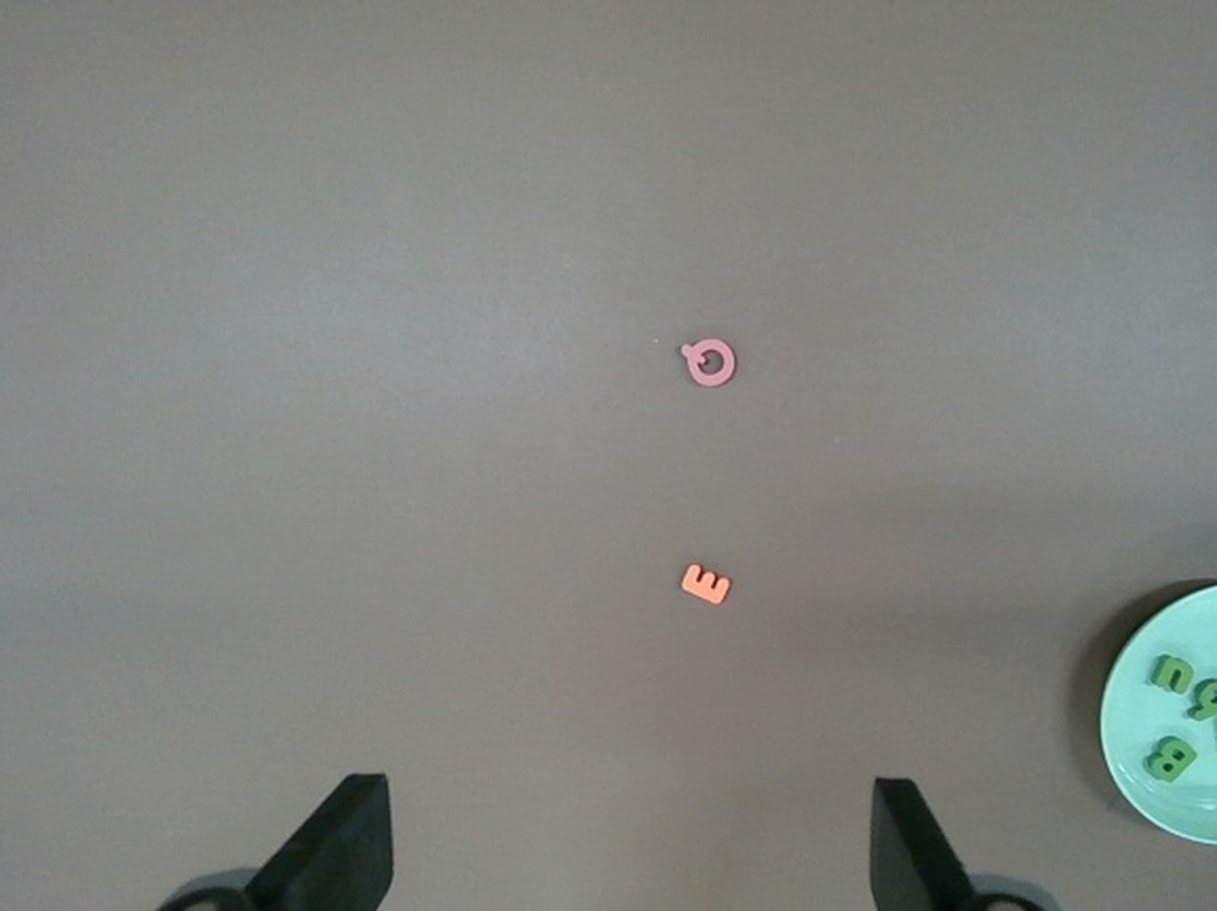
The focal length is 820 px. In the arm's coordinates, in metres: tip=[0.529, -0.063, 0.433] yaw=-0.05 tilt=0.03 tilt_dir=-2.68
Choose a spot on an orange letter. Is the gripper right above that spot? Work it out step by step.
Orange letter: pixel (707, 585)
Going straight down, the gripper lands at: (686, 537)
Error right in the image ≈ 0.015 m
Error up in the image ≈ -0.035 m
Image right, in the arm's axes = (cos(yaw), sin(yaw)) = (cos(-0.05), sin(-0.05)) = (0.999, -0.050)
Image up, in the arm's axes = (-sin(yaw), cos(yaw)) = (0.050, 0.999)
Move = error right × image right + error up × image up = 0.015 × (0.999, -0.050) + (-0.035) × (0.050, 0.999) = (0.013, -0.036) m
New position = tip + move = (0.529, -0.063) + (0.013, -0.036) = (0.542, -0.099) m
Length of the move = √(0.013² + (-0.036)²) = 0.038 m
Lined up (within 0.02 m)? 0.038 ≥ 0.02, so no
